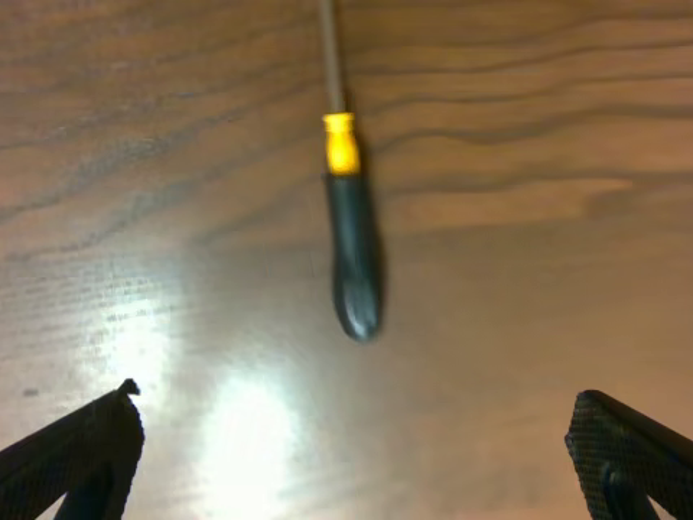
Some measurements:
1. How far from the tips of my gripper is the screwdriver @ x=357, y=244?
11.2 cm
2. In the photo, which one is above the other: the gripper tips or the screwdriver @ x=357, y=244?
the screwdriver @ x=357, y=244
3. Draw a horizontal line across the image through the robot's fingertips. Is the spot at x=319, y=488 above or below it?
below
